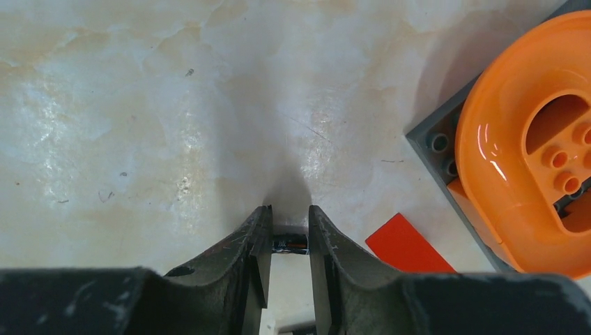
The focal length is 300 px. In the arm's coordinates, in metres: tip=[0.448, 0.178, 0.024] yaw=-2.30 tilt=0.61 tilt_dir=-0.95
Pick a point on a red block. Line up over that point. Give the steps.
Red block: pixel (398, 246)
Where the gripper would land: (286, 207)
Gap right in the picture ≈ 0.062 m
Gap up in the picture ≈ -0.024 m
Picture right, in the arm's axes = (cos(yaw), sin(yaw)) = (cos(-2.30), sin(-2.30)) = (-0.666, -0.746)
Picture up, in the arm's axes = (-sin(yaw), cos(yaw)) = (0.746, -0.666)
Move = gap right × picture right + gap up × picture up = 0.062 × (-0.666, -0.746) + (-0.024) × (0.746, -0.666) = (-0.059, -0.030) m
New position = tip + move = (0.448, 0.178) + (-0.059, -0.030) = (0.389, 0.148) m
Distance to move = √((-0.059)² + (-0.030)²) = 0.066 m
Lined up already (within 0.02 m)? 0.066 ≥ 0.02, so no
